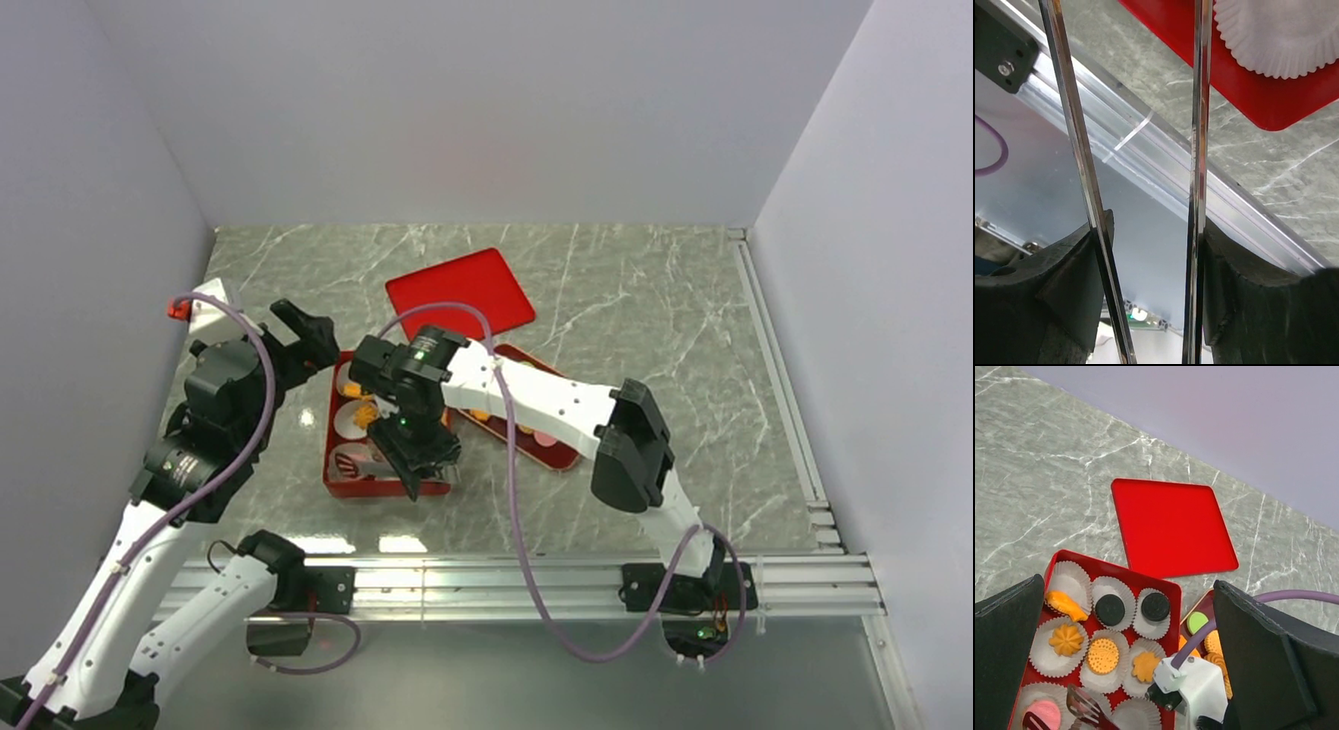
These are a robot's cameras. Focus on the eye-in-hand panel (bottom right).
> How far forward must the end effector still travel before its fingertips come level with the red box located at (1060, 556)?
17.1 cm
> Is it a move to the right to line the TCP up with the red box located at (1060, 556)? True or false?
false
